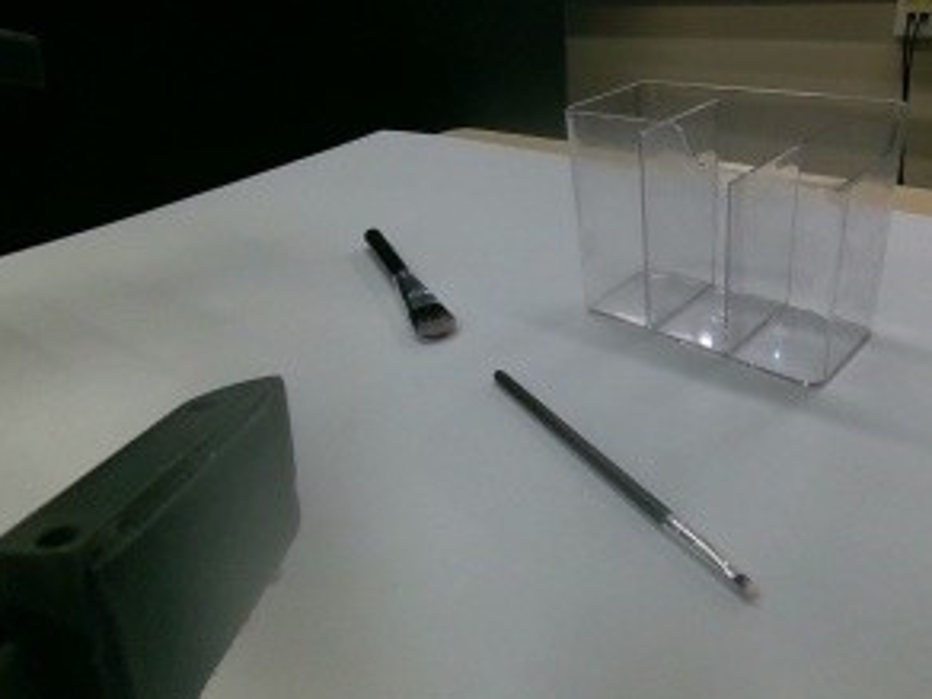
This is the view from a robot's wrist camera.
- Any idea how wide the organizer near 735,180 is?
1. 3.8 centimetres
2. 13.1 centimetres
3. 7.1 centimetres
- 2
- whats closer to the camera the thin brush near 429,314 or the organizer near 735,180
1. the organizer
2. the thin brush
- 1
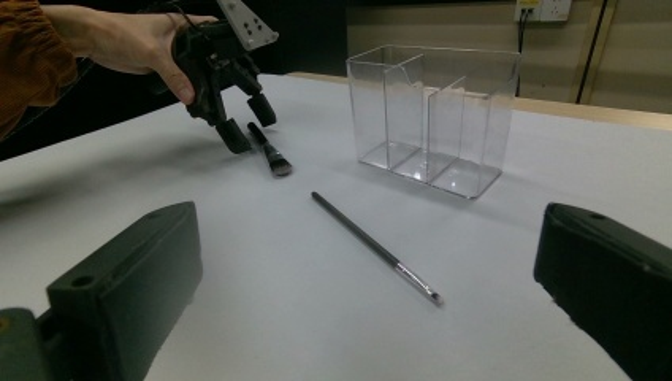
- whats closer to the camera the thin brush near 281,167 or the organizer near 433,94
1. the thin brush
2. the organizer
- 2
